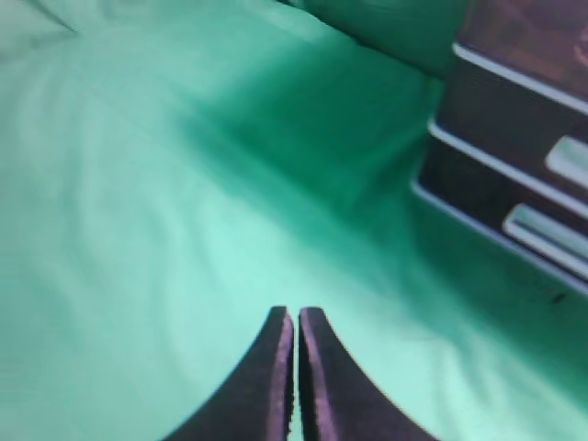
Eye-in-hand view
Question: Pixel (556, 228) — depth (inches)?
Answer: 17.1

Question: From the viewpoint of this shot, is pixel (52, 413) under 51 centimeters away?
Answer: yes

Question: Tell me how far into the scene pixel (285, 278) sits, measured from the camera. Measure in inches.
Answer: 18.5

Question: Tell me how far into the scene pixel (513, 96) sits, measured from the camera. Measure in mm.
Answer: 390

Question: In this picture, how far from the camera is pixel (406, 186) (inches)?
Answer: 21.5

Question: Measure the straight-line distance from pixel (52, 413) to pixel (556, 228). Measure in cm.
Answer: 48.8

